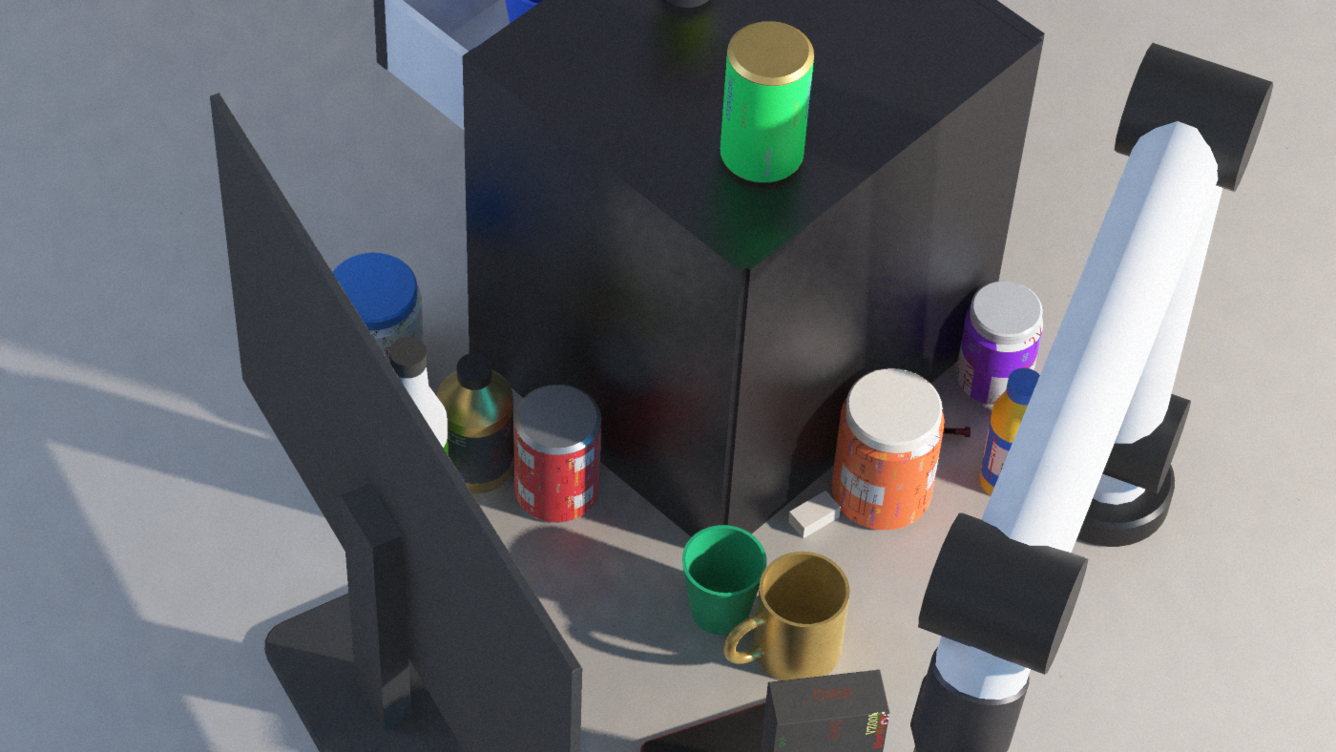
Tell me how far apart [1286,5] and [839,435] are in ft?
2.54

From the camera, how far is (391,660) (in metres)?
2.60

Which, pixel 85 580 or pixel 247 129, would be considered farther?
pixel 247 129

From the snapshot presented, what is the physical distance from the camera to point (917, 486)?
2781mm

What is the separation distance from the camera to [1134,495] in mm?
2808

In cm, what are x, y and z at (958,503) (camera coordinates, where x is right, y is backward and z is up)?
(25.5, -284.9, -11.2)

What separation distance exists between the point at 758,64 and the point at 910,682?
0.58 meters

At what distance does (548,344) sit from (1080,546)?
0.50 m

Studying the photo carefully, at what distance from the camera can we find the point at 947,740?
7.511 feet

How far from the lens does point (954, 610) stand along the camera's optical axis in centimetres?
221.7

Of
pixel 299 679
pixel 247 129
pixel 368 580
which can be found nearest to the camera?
pixel 368 580

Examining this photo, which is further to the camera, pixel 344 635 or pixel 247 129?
pixel 247 129

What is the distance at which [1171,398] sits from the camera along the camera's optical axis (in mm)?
2752

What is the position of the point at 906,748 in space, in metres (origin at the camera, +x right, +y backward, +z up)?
(0.198, -2.697, -0.310)

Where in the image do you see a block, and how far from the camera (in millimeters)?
[814,514], 2817 millimeters

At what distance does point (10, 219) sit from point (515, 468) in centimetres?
56.6

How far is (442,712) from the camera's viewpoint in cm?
258.4

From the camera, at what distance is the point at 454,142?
3080mm
